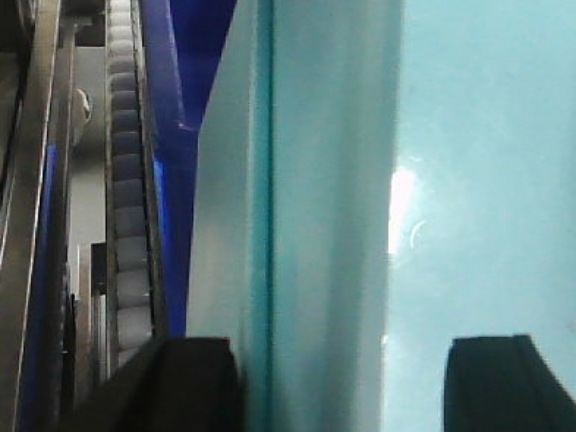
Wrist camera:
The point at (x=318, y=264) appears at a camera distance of 10.8 cm.
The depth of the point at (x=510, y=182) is 20.9 cm.
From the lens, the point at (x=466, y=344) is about 9.9 cm away.
